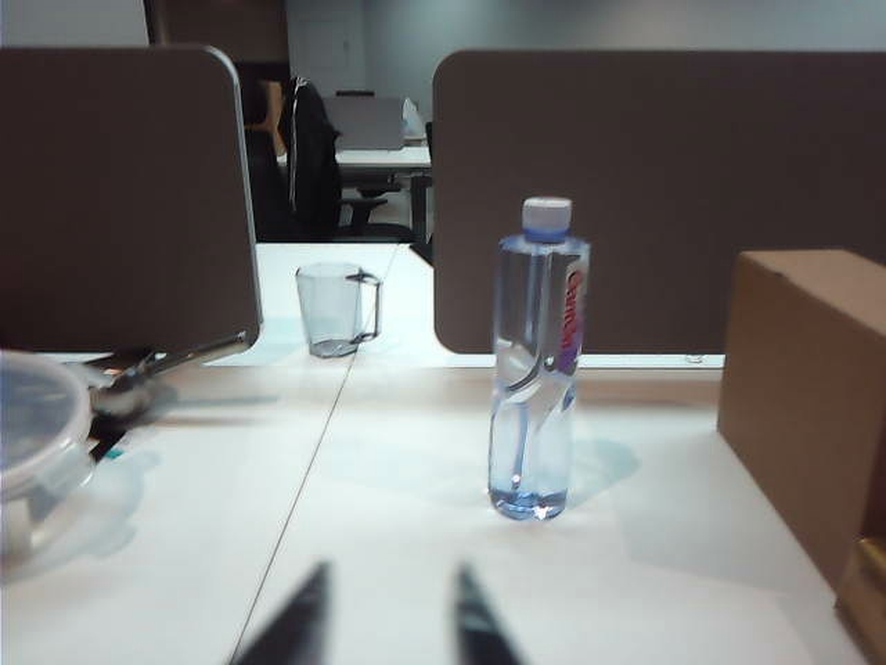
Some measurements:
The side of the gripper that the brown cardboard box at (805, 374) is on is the right.
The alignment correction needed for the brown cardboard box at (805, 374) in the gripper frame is 24.9 centimetres right and 15.7 centimetres down.
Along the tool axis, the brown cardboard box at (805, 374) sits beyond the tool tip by 30.7 centimetres.
